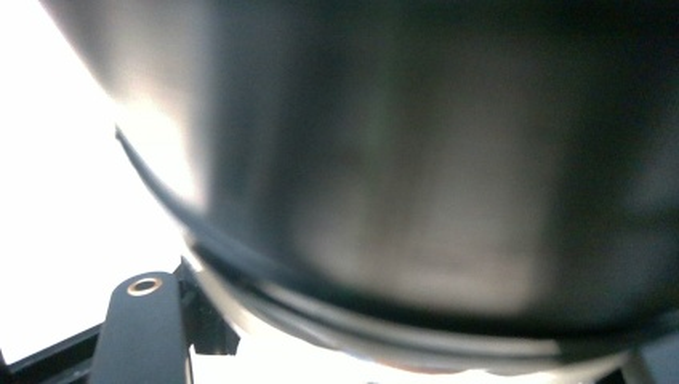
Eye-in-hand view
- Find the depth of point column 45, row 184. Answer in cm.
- It's about 25.7 cm away.
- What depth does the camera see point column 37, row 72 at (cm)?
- Estimated at 33.6 cm.
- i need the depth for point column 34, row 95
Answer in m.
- Close to 0.314 m.
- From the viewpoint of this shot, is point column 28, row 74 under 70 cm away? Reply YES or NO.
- YES
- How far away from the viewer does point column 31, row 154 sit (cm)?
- It's about 27.1 cm away.
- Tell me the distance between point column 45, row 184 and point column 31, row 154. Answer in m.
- It's about 0.036 m.
